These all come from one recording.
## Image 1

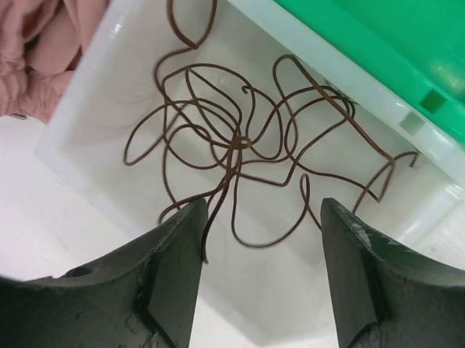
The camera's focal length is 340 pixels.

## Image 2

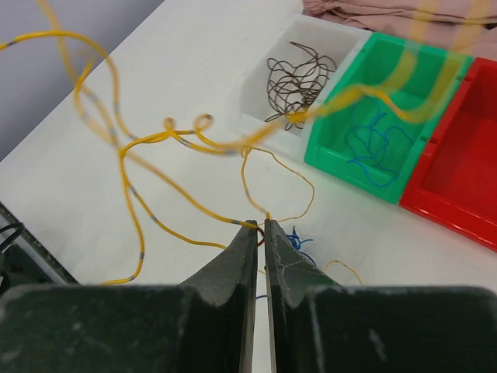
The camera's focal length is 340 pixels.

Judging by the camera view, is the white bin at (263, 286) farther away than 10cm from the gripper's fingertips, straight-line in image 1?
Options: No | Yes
No

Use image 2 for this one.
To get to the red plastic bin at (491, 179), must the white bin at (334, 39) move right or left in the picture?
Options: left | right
right

